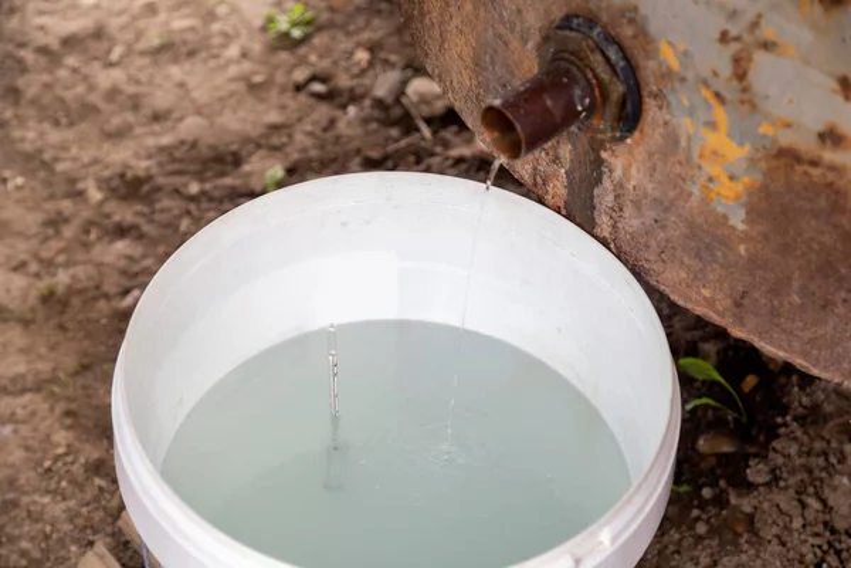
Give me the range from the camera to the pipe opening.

Maybe 0.896 m.

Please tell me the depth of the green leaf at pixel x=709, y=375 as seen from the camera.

Roughly 1.160 m from the viewpoint.

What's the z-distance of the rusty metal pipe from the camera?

Its depth is about 0.862 m.

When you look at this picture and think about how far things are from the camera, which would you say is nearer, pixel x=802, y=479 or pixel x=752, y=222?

Looks like pixel x=752, y=222.

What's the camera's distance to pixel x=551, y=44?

Maybe 0.894 m.

